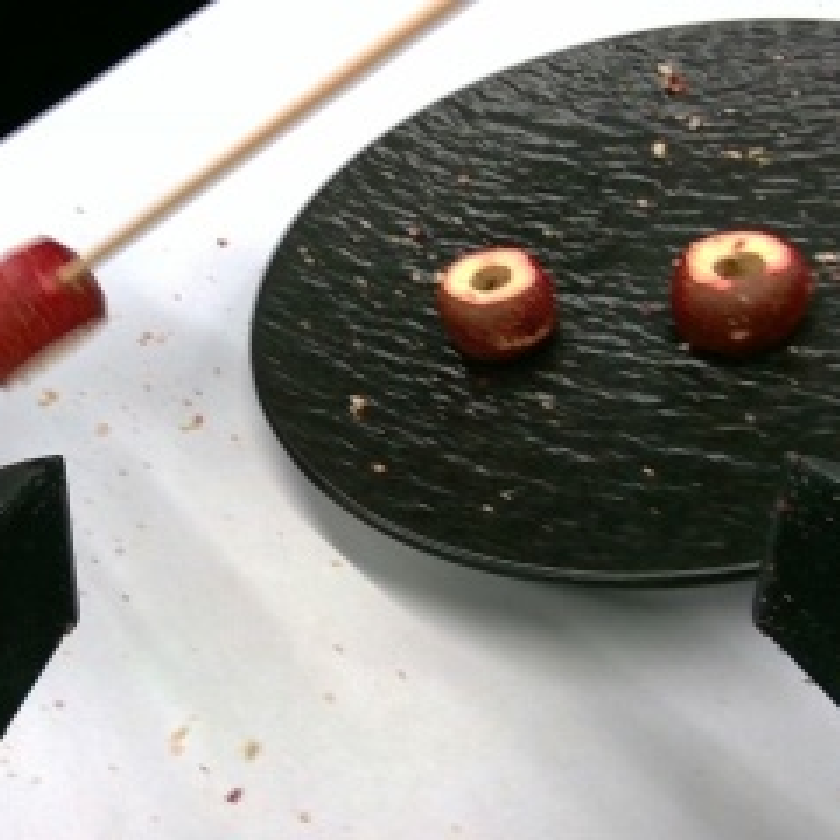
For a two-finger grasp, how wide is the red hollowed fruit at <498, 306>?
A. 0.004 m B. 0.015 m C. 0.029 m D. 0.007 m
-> C
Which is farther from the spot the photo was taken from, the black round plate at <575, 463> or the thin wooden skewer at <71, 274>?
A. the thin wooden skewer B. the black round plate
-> B
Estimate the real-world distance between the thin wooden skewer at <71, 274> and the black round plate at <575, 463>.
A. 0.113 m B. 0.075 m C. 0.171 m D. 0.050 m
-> A
